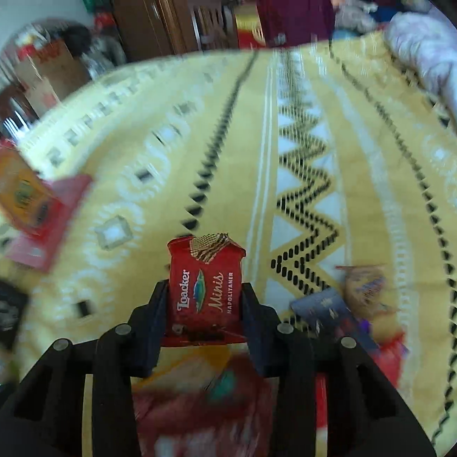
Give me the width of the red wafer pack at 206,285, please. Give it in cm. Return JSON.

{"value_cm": 3.8}

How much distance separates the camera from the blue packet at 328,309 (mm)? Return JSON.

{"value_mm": 154}

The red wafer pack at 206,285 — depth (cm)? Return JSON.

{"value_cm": 11.3}

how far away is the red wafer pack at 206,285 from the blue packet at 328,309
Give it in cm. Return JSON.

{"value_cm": 11.9}

